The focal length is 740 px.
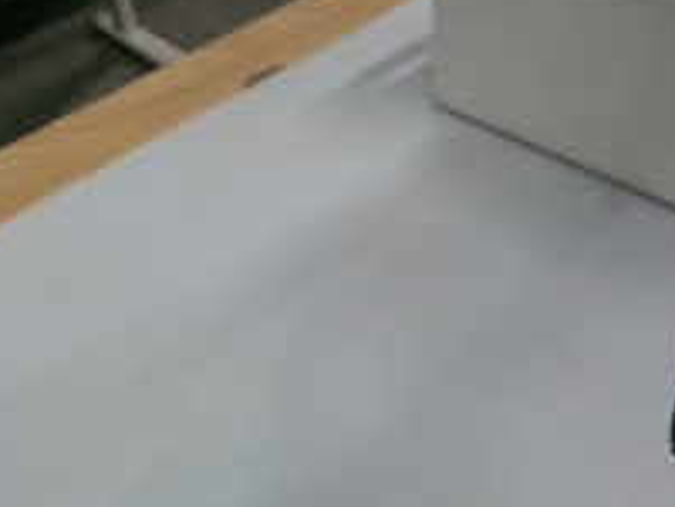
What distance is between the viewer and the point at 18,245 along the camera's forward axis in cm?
34.7

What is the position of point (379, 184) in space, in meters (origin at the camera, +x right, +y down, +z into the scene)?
(0.020, -0.034, 0.372)

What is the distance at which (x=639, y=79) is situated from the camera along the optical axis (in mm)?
324

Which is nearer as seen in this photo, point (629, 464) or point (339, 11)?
point (629, 464)

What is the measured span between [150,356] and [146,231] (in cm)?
8.0

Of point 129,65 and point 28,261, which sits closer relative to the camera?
point 28,261

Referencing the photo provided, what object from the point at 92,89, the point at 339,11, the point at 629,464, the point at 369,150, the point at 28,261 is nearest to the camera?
the point at 629,464

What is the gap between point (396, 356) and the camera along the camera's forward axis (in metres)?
0.293

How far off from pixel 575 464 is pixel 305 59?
0.304 meters

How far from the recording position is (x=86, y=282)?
32.7cm

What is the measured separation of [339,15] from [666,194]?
0.294 metres

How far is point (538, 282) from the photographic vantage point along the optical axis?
321mm

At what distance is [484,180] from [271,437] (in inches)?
6.86

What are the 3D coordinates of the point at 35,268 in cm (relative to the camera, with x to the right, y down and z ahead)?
(-14.4, 0.7, 33.4)

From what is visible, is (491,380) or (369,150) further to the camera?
(369,150)

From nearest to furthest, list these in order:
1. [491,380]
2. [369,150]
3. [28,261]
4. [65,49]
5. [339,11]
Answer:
1. [491,380]
2. [28,261]
3. [369,150]
4. [339,11]
5. [65,49]

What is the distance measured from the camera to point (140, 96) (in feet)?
1.588

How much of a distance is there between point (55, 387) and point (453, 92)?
25.1 cm

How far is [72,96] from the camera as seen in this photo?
1682 millimetres

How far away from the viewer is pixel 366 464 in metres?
0.258

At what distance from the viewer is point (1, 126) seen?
1.600 meters

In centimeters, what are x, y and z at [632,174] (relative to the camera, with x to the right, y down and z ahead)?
(13.2, -3.6, 35.2)

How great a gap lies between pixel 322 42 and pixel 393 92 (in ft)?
0.376
